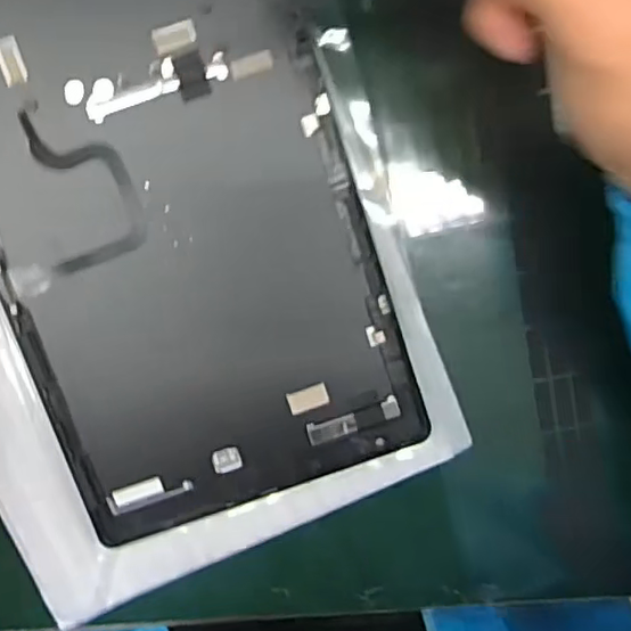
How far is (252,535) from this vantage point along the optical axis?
308 mm

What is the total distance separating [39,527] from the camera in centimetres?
29.6

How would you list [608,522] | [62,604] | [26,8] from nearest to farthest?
[26,8] < [62,604] < [608,522]

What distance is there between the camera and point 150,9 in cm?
27.3

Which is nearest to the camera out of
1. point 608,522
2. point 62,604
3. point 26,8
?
point 26,8

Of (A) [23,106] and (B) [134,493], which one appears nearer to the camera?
(A) [23,106]

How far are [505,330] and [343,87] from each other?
0.128 meters

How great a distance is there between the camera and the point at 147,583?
30.7 cm

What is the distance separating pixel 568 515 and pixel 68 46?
0.985ft

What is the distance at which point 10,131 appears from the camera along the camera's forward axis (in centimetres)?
27.1

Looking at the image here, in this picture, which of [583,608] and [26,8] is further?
[583,608]

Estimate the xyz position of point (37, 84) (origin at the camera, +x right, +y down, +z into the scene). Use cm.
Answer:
(-11.1, -9.2, 27.1)

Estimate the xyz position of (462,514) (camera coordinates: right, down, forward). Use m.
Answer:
(0.067, 0.092, 0.323)

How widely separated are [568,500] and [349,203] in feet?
0.557

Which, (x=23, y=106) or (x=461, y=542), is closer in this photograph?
(x=23, y=106)

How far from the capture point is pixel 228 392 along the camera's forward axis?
11.87 inches

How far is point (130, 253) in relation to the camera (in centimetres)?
28.4

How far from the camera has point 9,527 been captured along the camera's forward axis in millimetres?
292

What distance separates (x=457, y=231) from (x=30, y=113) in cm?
18.4

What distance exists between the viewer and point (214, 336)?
29.6 centimetres

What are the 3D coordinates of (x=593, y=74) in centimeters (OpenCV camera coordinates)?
(7.7, -6.6, 20.0)

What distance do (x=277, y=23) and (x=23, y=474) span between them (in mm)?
217

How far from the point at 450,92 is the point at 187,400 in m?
0.196
